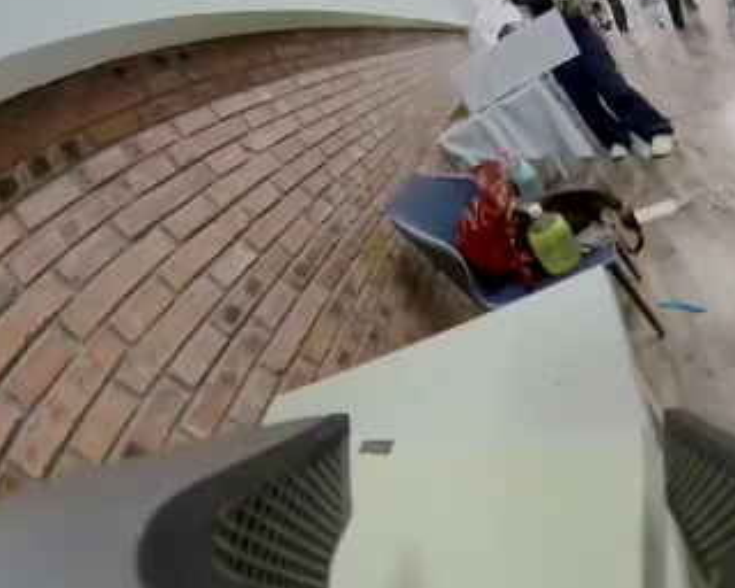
Report the depth value at the point at x=325, y=451. Tell me briefly. Looks like 0.08 metres.
From where this photo was taken, how far away is the point at x=352, y=150? Tell me briefly. About 1.15 metres.
The point at x=524, y=143 — depth? Tell me briefly. Roughly 1.46 metres.
